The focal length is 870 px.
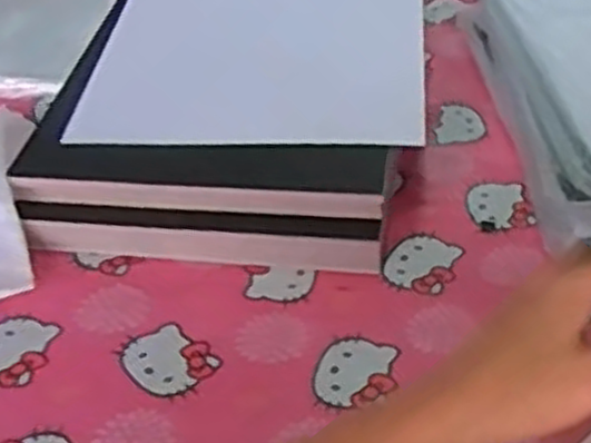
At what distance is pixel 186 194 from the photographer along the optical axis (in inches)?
36.11

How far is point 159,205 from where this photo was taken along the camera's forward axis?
0.926 metres

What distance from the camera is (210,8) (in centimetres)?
121.6

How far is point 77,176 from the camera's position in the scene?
3.083ft

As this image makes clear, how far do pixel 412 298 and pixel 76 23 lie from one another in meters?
0.746

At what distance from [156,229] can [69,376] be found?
0.590ft

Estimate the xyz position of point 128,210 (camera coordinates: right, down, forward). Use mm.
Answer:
(-169, -10, 931)

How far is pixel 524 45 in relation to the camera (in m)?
1.121

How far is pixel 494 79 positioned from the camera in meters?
1.119

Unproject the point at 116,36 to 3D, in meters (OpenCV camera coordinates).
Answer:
(-0.221, -0.233, 1.145)

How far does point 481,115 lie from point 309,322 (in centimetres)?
40.0

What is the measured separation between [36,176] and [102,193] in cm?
7.0

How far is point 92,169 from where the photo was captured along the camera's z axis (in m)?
0.957

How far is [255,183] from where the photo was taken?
90.0cm

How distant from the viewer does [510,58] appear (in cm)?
112.4

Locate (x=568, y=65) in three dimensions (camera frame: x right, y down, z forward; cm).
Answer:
(34.3, -19.7, 106.9)

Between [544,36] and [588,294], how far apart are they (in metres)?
0.802
